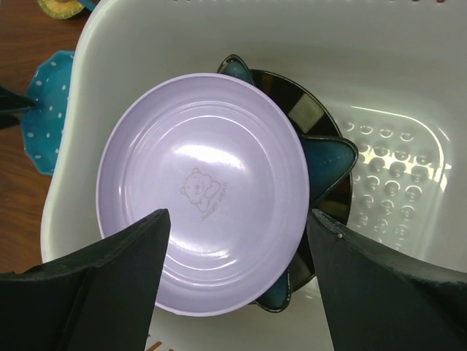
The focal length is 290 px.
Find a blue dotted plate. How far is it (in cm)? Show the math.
Location: (47, 89)
Opposite edges: (35, 164), (54, 54)
Size in pixels = √((54 − 35)² + (164 − 54)²) = 112 px
Physical size ≈ 17.9 cm
Distance = focal length × physical size / size in pixels = 290 × 17.9 / 112 = 46.3 cm
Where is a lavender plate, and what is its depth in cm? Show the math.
Location: (205, 149)
Opposite edges: (135, 102), (276, 280)
Size in pixels = √((276 − 135)² + (280 − 102)²) = 227 px
Physical size ≈ 19.5 cm
Distance = focal length × physical size / size in pixels = 290 × 19.5 / 227 = 24.9 cm
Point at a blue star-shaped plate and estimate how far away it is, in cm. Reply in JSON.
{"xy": [331, 155], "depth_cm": 21.7}
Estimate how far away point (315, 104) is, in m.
0.243
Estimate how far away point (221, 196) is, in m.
0.248
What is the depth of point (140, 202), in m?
0.276
